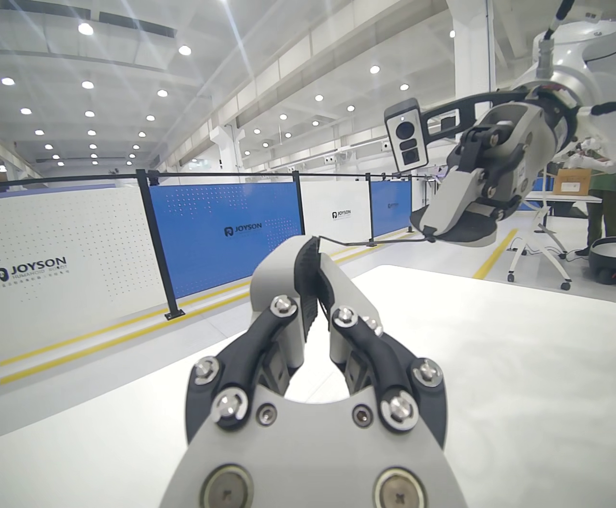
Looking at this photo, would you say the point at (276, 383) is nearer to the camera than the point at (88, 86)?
yep
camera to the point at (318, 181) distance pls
~2.80 m
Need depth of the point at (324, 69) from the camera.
~4.25 m
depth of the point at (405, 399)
~0.06 m
